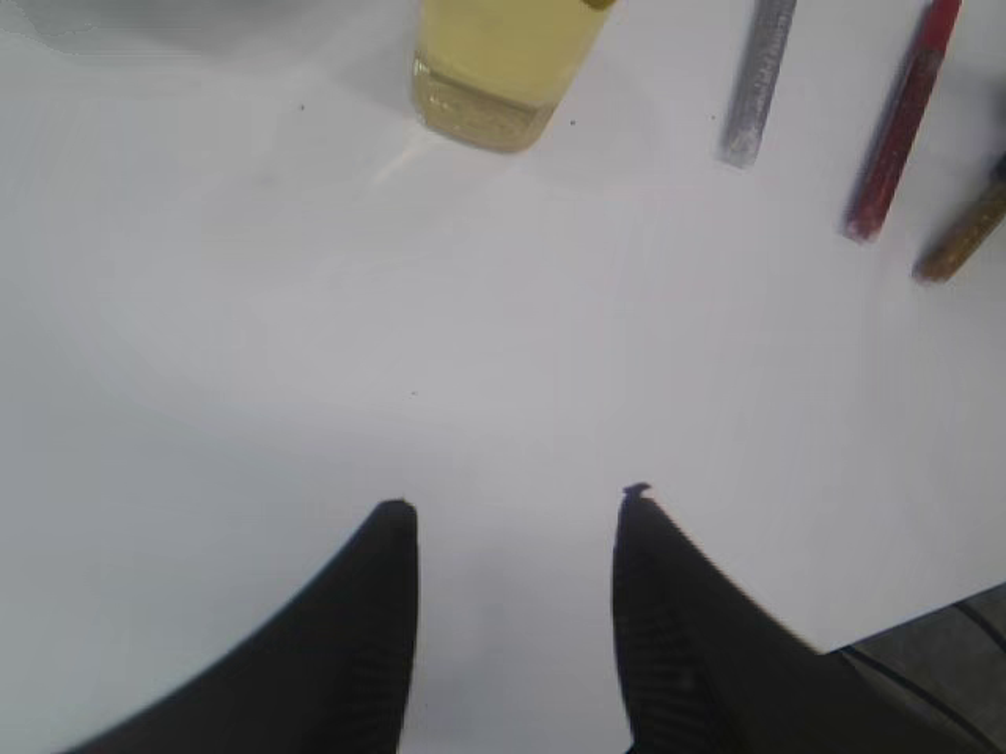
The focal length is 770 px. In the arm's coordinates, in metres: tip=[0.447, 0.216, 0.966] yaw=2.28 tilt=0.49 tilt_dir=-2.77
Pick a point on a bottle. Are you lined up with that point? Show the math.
Bottle: pixel (497, 62)
Going straight down, the gripper lands at: (426, 472)
Gap right in the picture ≈ 0.018 m
Gap up in the picture ≈ 0.145 m
Picture right, in the arm's axes = (cos(yaw), sin(yaw)) = (cos(2.28), sin(2.28)) = (-0.651, 0.759)
Picture up, in the arm's axes = (-sin(yaw), cos(yaw)) = (-0.759, -0.651)
Move = gap right × picture right + gap up × picture up = 0.018 × (-0.651, 0.759) + 0.145 × (-0.759, -0.651) = (-0.122, -0.081) m
Target = tip + move = (0.447, 0.216) + (-0.122, -0.081) = (0.325, 0.135) m
Length of the move = √((-0.122)² + (-0.081)²) = 0.146 m
Lined up (within 0.02 m)? 0.146 ≥ 0.02, so no
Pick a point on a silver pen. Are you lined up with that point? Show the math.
Silver pen: pixel (739, 129)
Going straight down, the gripper lands at: (426, 472)
Gap right in the picture ≈ 0.139 m
Gap up in the picture ≈ 0.154 m
Picture right, in the arm's axes = (cos(yaw), sin(yaw)) = (cos(2.28), sin(2.28)) = (-0.651, 0.759)
Picture up, in the arm's axes = (-sin(yaw), cos(yaw)) = (-0.759, -0.651)
Move = gap right × picture right + gap up × picture up = 0.139 × (-0.651, 0.759) + 0.154 × (-0.759, -0.651) = (-0.207, 0.005) m
Target = tip + move = (0.447, 0.216) + (-0.207, 0.005) = (0.240, 0.221) m
Length of the move = √((-0.207)² + 0.005²) = 0.207 m
Lined up (within 0.02 m)? 0.207 ≥ 0.02, so no
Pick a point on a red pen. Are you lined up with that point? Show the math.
Red pen: pixel (877, 189)
Going straight down, the gripper lands at: (426, 472)
Gap right in the picture ≈ 0.203 m
Gap up in the picture ≈ 0.128 m
Picture right, in the arm's axes = (cos(yaw), sin(yaw)) = (cos(2.28), sin(2.28)) = (-0.651, 0.759)
Picture up, in the arm's axes = (-sin(yaw), cos(yaw)) = (-0.759, -0.651)
Move = gap right × picture right + gap up × picture up = 0.203 × (-0.651, 0.759) + 0.128 × (-0.759, -0.651) = (-0.229, 0.071) m
Target = tip + move = (0.447, 0.216) + (-0.229, 0.071) = (0.218, 0.287) m
Length of the move = √((-0.229)² + 0.071²) = 0.240 m
Lined up (within 0.02 m)? 0.240 ≥ 0.02, so no
